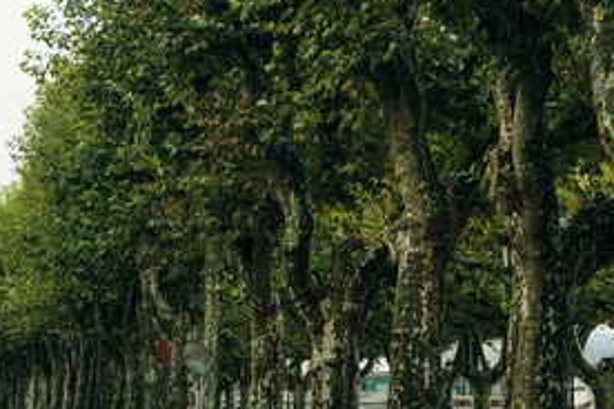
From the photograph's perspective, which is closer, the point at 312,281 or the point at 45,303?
the point at 312,281

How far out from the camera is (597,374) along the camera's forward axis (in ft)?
157

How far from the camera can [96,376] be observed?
54293 mm

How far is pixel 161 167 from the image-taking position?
26.7 metres

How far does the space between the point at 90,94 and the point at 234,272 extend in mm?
8502

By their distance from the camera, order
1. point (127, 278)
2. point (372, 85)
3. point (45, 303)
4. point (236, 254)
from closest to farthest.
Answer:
point (372, 85) < point (236, 254) < point (127, 278) < point (45, 303)

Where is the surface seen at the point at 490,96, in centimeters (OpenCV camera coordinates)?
(246, -145, 1941)

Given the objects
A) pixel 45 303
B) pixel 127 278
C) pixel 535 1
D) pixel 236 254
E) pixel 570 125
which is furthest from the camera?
pixel 45 303

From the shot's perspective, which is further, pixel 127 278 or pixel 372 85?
pixel 127 278

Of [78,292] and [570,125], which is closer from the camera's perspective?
[570,125]

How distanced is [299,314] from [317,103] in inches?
156

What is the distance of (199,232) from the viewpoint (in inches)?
1156

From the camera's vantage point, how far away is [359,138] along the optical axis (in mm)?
23096

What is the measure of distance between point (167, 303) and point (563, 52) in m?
22.1

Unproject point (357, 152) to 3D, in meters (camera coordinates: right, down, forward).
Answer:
(0.82, -0.85, 23.54)

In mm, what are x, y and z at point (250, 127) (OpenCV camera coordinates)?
(-901, -1217, 22924)

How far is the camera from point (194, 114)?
2406 centimetres

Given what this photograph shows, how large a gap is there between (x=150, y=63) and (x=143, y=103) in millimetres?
1299

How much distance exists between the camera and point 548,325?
14.8 metres

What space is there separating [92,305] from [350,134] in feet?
91.9

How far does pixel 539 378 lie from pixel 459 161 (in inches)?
313

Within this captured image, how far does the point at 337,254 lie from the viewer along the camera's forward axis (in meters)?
22.2

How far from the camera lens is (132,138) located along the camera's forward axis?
29.8 meters
